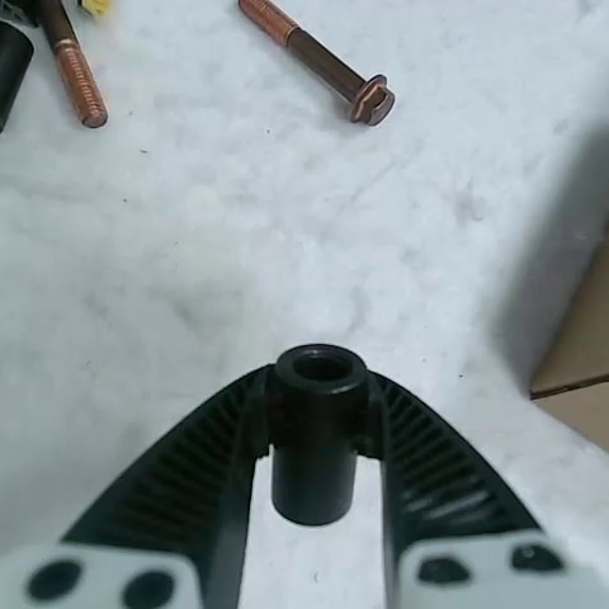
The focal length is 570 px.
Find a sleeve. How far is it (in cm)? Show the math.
Position in the image: (314, 444)
Edges: (323, 345), (323, 524)
Size in the image = 524 - 345 = 179 px
Real size ≈ 4.1 cm
Depth = focal length × real size / size in the image = 570 × 4.1 / 179 = 13.1 cm
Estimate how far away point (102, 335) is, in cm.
17.7
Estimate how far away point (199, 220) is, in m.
0.194
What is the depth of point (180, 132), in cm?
20.3
